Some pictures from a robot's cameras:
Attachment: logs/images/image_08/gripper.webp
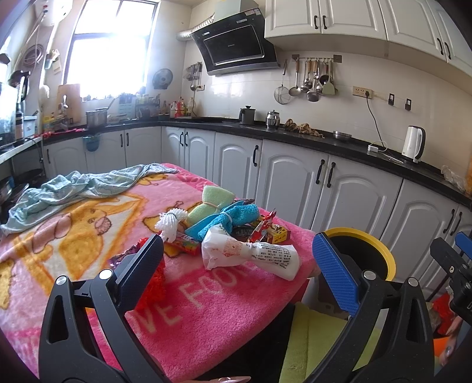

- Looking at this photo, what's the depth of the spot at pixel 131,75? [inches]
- The depth of the spot at pixel 131,75 is 64.1 inches.
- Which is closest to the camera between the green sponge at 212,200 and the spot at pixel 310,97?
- The green sponge at 212,200 and the spot at pixel 310,97 differ in depth, and the closer of them is the green sponge at 212,200.
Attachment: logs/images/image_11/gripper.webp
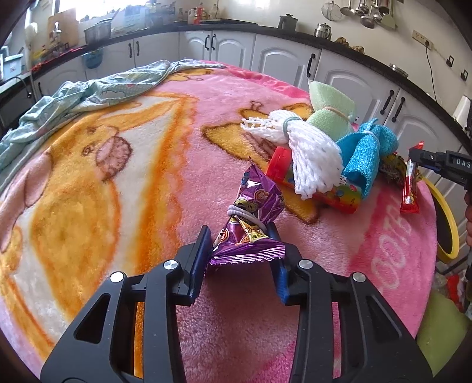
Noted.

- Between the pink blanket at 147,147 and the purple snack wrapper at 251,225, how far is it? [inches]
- The 3D distance between the purple snack wrapper at 251,225 and the pink blanket at 147,147 comes to 5.8 inches.
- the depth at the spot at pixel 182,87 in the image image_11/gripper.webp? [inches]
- The z-distance from the camera to the spot at pixel 182,87 in the image image_11/gripper.webp is 12.3 inches.
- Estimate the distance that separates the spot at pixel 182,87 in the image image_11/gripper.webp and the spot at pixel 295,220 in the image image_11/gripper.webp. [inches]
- Measured in 3D, the distance from the spot at pixel 182,87 in the image image_11/gripper.webp to the spot at pixel 295,220 in the image image_11/gripper.webp is 12.9 inches.
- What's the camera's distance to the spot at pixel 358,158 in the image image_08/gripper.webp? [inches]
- From the look of it, the spot at pixel 358,158 in the image image_08/gripper.webp is 26.5 inches from the camera.
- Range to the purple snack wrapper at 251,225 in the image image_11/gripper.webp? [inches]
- The distance between the camera and the purple snack wrapper at 251,225 in the image image_11/gripper.webp comes out to 4.1 inches.
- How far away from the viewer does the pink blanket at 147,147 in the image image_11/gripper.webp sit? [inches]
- The range from the camera to the pink blanket at 147,147 in the image image_11/gripper.webp is 7.1 inches.
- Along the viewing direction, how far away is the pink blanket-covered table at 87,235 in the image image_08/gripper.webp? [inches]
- The distance between the lens and the pink blanket-covered table at 87,235 in the image image_08/gripper.webp is 12.1 inches.
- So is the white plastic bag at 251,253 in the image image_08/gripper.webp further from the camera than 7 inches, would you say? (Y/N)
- Y
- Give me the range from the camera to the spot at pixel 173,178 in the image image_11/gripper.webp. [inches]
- The camera is separated from the spot at pixel 173,178 in the image image_11/gripper.webp by 6.2 inches.
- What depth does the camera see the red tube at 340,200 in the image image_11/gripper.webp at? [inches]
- The picture puts the red tube at 340,200 in the image image_11/gripper.webp at a depth of 5.5 inches.
